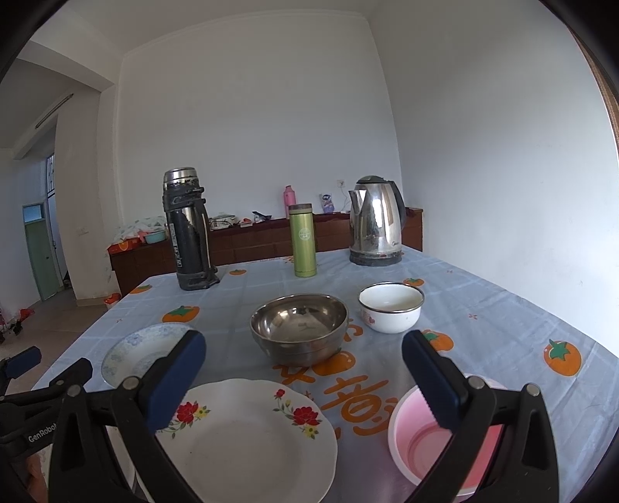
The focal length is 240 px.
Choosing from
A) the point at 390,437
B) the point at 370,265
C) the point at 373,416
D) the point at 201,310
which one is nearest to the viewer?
the point at 390,437

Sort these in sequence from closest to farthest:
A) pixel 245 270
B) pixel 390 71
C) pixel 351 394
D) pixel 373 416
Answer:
pixel 373 416, pixel 351 394, pixel 245 270, pixel 390 71

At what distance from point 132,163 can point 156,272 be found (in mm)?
1499

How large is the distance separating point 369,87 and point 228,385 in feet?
10.714

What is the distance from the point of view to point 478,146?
1287 millimetres

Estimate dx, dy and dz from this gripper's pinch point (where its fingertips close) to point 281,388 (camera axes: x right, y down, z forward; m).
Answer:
(-0.022, 0.087, 0.086)

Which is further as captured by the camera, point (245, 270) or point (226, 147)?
point (226, 147)

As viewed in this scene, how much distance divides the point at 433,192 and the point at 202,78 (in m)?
3.000

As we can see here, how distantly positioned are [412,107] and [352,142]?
84.7cm

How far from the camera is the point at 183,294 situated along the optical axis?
1.907 ft

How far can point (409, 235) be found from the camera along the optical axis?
2420mm

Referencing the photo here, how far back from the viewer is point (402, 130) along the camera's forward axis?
2.310 m

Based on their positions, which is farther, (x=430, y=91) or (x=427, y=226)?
(x=427, y=226)

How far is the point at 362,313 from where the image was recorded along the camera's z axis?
1.141ft

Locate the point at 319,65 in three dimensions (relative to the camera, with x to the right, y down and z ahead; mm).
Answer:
(208, -2470, 2156)

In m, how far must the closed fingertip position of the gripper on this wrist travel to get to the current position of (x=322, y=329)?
0.190

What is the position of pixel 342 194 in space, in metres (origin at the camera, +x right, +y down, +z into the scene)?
(0.466, -0.819, 2.631)

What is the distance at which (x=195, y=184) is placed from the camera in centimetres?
56.2

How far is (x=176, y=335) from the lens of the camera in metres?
0.347

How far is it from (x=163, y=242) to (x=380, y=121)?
286.9 cm

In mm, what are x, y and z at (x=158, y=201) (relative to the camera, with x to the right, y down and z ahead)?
(-1739, -774, 2420)

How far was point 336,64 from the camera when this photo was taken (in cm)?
216.8

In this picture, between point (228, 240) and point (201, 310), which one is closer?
point (201, 310)

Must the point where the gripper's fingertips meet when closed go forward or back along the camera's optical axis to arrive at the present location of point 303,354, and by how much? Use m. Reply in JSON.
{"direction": "forward", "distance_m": 0.121}

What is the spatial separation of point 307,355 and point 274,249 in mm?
2124

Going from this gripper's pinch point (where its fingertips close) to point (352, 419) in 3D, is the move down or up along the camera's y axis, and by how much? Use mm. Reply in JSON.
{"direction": "down", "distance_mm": 115}

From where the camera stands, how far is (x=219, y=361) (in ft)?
1.002
